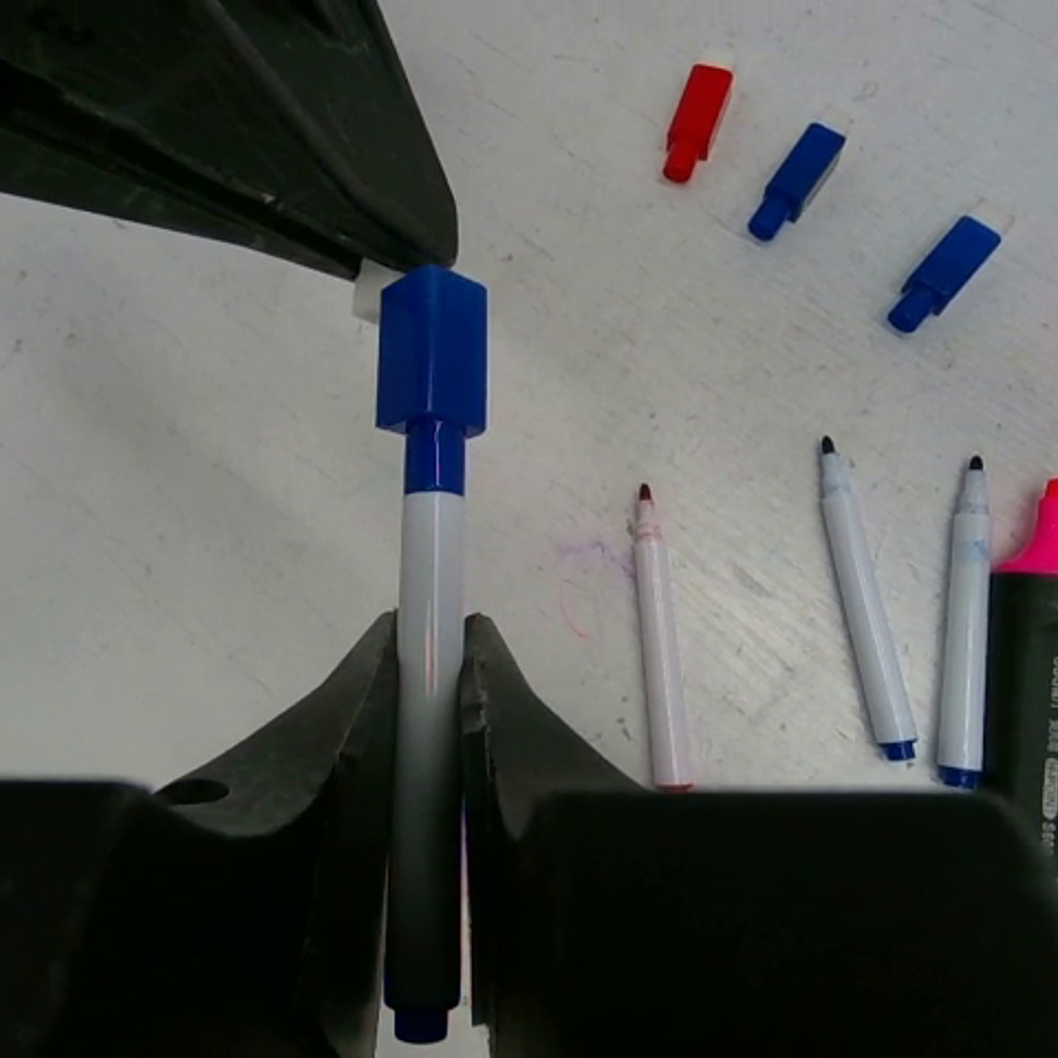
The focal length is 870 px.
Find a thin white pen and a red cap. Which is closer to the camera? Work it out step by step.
Thin white pen: pixel (426, 596), depth ≈ 11.8 cm
Red cap: pixel (697, 120), depth ≈ 25.7 cm
Comparison: 11.8 < 25.7
Closer to the camera: thin white pen
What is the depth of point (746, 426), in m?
0.25
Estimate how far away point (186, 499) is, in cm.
28.1
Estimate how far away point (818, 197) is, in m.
0.26
